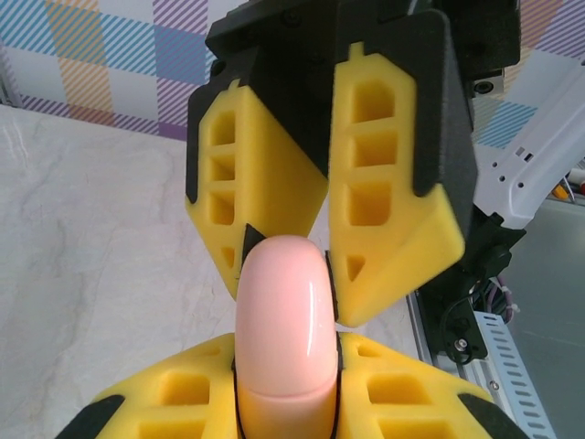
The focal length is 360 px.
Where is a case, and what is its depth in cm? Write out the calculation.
Location: (283, 311)
Edges: (235, 337), (336, 337)
Apparent span = 336 − 235 = 101 px
True span ≈ 1.9 cm
Distance = focal length × true span ÷ apparent span = 360 × 1.9 ÷ 101 = 6.8 cm
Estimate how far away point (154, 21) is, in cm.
58.4
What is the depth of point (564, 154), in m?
0.325
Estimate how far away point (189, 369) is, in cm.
7.0
